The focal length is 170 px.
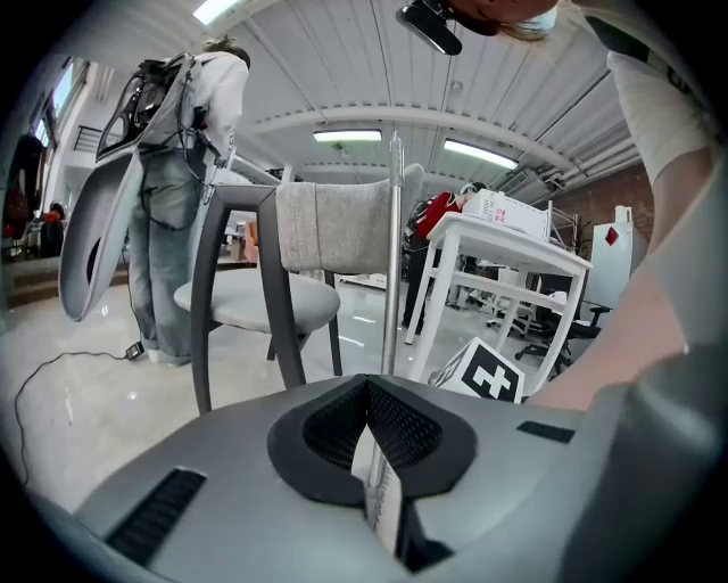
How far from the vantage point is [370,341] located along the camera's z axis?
46.45 inches

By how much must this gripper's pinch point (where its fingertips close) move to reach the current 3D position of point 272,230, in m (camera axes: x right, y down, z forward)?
(-0.129, -0.131, 0.092)

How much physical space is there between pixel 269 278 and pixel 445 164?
4309mm

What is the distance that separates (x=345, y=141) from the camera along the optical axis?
2884 mm

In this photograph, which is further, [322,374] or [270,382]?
[322,374]

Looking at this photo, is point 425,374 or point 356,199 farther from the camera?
point 425,374

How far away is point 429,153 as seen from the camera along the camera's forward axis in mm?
2794

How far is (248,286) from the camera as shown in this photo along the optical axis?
362mm

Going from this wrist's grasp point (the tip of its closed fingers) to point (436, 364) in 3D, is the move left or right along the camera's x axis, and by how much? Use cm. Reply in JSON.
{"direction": "right", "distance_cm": 44.0}

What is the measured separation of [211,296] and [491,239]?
33.13 inches

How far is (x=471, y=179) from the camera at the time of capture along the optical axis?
3.274 meters

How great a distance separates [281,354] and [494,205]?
1.057 meters

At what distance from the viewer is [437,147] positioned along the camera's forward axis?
8.339 ft

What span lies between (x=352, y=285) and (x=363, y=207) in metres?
3.060

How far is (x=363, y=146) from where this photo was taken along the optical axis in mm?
2992

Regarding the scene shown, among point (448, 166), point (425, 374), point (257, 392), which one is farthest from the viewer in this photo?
point (448, 166)

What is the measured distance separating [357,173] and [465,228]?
4515 millimetres

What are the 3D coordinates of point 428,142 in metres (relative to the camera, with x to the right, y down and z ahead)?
(1.162, -2.719, 2.486)

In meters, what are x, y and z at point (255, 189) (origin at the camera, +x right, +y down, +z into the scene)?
(-0.146, -0.134, 0.187)

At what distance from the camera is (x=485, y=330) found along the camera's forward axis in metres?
1.853

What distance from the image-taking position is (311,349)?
0.931 meters

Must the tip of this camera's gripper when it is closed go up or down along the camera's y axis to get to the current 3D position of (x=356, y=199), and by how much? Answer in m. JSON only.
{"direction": "up", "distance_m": 0.179}

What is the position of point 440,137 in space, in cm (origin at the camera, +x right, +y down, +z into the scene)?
(130.2, -263.9, 223.2)

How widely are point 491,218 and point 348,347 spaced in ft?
3.487

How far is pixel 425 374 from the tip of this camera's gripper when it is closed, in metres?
0.938

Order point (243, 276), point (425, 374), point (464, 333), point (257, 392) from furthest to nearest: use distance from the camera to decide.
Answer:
point (464, 333) > point (425, 374) > point (257, 392) > point (243, 276)
